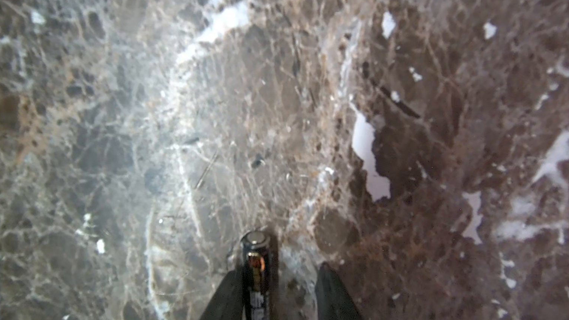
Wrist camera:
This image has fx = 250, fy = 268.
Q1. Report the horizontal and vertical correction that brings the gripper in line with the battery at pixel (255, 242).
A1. 0.7 centimetres left / 1.6 centimetres up

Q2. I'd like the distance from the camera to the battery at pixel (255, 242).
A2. roughly 9.1 centimetres

